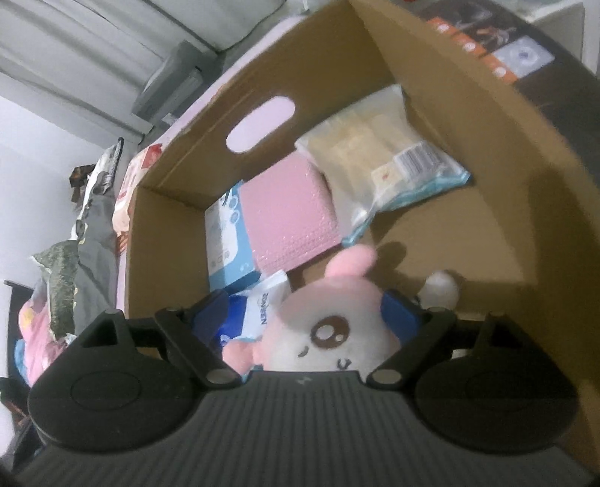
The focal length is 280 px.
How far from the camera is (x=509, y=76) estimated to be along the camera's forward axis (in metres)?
0.209

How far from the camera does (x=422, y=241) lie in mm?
185

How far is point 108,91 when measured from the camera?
1.874 meters

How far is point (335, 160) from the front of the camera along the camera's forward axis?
21.6 cm

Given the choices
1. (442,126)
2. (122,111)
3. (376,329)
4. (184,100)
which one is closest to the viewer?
(376,329)

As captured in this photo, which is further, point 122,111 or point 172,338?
point 122,111

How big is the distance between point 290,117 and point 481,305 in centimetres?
22.6

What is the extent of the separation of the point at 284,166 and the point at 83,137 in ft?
9.401

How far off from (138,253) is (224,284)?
0.302 ft

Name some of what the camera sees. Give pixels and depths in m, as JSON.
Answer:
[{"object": "light-blue tissue box", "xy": [227, 240], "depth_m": 0.289}, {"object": "blue-and-white soft pack", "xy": [259, 303], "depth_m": 0.216}, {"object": "cardboard box", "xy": [180, 232], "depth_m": 0.288}, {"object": "pink-and-white plush toy", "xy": [326, 330], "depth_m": 0.140}, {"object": "pink bubble mailer", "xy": [289, 217], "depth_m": 0.239}]

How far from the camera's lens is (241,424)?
45 millimetres

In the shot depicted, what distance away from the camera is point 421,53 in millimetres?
117

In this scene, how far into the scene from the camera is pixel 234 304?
23.1cm

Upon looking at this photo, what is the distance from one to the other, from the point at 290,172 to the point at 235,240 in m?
0.089

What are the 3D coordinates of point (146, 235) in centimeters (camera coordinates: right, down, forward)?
(-15.4, -0.7, 25.1)

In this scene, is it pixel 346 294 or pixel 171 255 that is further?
pixel 171 255

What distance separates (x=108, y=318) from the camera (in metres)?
0.075

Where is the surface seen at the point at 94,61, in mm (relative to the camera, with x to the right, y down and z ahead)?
(-1818, -1544, 1545)
